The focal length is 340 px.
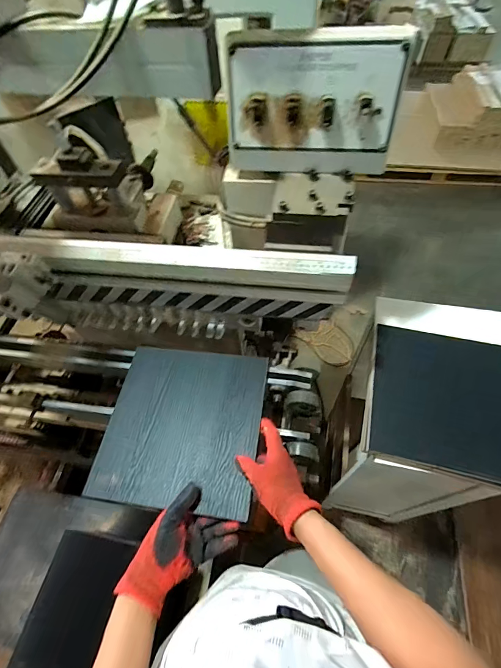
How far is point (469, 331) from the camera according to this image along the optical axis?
75.8 cm

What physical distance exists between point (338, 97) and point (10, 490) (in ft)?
5.391

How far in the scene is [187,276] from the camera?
0.549 metres

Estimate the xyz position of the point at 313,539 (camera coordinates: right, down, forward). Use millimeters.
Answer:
(78, 252, 418)

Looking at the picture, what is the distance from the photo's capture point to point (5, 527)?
106.5 centimetres

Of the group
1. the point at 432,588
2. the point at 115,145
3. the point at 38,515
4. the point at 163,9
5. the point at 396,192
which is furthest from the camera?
the point at 396,192

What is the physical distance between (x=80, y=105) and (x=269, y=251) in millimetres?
1394

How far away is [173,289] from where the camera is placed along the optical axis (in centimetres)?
60.1

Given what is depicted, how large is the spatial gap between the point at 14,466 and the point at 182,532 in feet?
3.929

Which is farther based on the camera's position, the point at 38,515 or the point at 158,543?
the point at 38,515

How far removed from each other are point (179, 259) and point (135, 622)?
1.635 ft

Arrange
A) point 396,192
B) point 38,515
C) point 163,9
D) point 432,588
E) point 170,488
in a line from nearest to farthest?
point 163,9, point 170,488, point 38,515, point 432,588, point 396,192

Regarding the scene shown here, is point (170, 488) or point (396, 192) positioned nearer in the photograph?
point (170, 488)

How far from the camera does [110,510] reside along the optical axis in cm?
107.3

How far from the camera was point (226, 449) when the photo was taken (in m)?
0.572

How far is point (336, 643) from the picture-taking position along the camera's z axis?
1.071ft

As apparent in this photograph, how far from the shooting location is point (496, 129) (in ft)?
7.144

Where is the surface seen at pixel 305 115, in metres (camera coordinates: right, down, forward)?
(0.075, -0.298, 0.464)

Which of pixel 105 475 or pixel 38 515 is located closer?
pixel 105 475

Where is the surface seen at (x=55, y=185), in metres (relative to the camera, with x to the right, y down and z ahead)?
(-0.437, -0.332, 0.764)

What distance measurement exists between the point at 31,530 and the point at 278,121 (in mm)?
1303

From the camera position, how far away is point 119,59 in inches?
18.43

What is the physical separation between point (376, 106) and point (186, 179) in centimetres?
146.2
